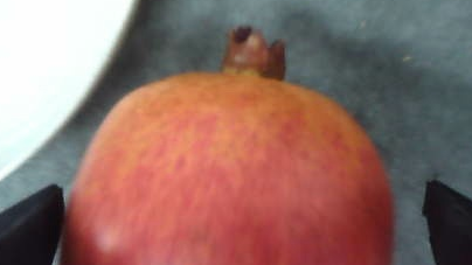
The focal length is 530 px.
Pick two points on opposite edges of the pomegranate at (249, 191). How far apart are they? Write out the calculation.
Real size ≈ 6.8 cm
Endpoints: (71, 191), (389, 191)
Size in pixels = 389 - 71 = 318 px
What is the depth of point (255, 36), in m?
0.135
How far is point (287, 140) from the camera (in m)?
0.104
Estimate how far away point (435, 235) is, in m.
0.117
